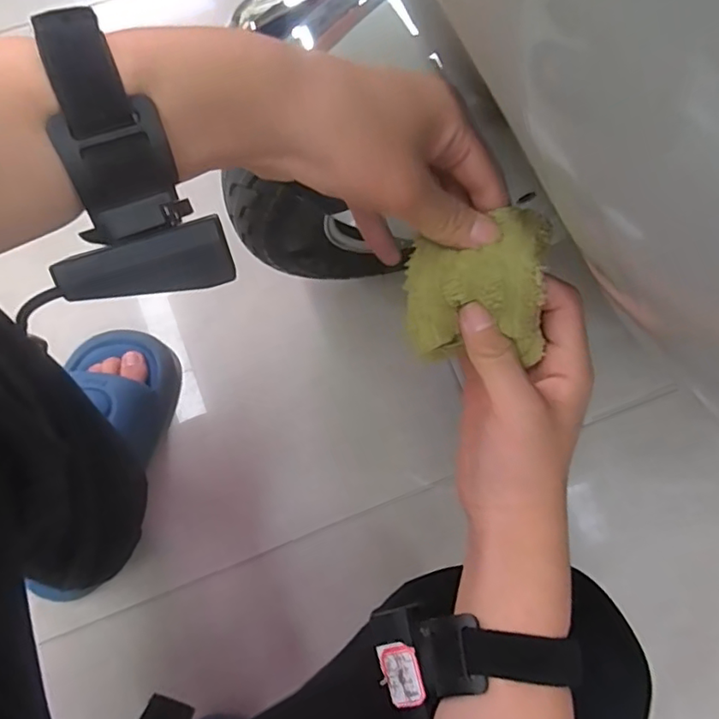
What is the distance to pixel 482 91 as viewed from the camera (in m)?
0.362

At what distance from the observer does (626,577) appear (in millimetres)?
633

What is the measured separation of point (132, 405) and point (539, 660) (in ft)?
1.615

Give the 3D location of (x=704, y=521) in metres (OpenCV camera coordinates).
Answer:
(0.401, 0.189, 0.647)

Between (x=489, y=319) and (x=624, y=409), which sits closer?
(x=489, y=319)

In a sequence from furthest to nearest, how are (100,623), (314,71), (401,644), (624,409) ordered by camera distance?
(624,409) > (100,623) > (401,644) > (314,71)

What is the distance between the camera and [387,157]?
233 mm

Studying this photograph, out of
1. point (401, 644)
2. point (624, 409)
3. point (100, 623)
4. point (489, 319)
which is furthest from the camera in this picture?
point (624, 409)

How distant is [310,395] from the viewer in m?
0.692

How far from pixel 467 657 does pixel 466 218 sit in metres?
0.216

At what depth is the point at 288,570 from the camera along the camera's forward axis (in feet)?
2.082

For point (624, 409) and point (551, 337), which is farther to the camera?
point (624, 409)

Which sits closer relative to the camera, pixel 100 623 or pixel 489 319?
pixel 489 319

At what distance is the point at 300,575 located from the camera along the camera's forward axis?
2.075 ft

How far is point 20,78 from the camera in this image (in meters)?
0.171

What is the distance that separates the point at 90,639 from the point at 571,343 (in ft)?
2.013

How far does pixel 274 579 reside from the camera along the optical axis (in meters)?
0.632

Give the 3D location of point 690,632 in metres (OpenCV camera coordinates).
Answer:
(0.368, 0.304, 0.620)

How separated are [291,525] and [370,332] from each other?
249 millimetres

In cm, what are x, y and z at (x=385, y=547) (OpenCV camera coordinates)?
(3.0, 21.6, 63.9)

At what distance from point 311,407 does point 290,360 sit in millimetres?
64

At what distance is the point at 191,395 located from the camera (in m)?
0.685

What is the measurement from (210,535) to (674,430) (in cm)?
57.1
